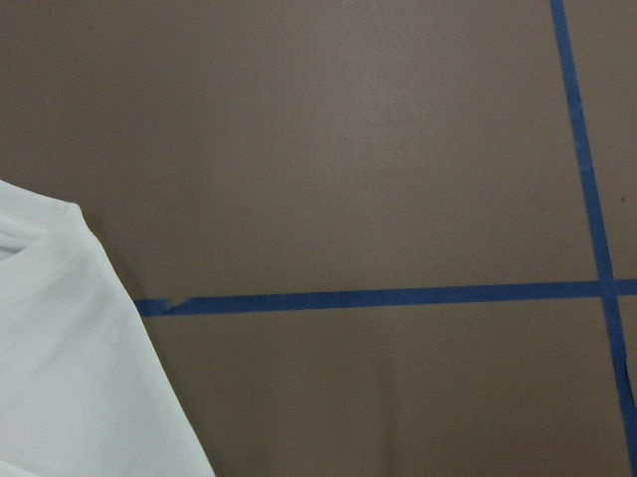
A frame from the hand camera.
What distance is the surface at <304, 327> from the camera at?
26.9 cm, roughly.
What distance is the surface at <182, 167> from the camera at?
28.8 cm, roughly.
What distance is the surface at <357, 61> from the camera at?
31.3 cm, roughly.
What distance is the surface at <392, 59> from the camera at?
31.5 cm, roughly.
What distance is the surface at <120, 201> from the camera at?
28.1 cm, roughly.
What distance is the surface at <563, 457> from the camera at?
26.1 cm, roughly.
